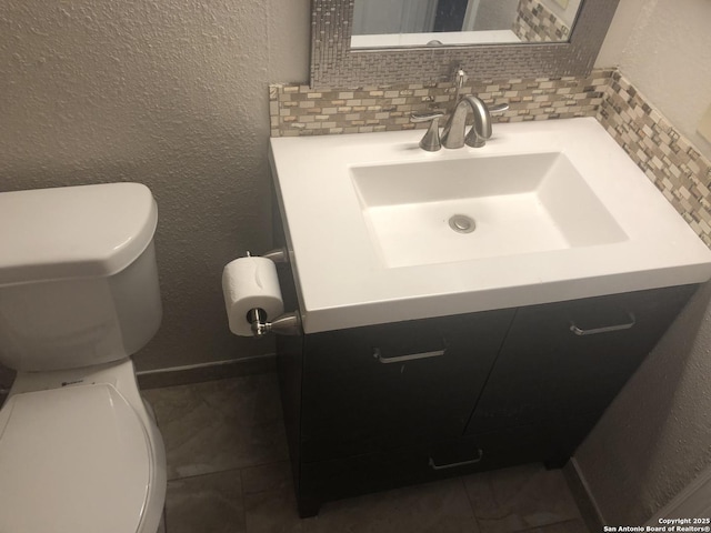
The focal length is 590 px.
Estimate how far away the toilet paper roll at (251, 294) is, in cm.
108.0
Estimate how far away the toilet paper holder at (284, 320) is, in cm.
103.4
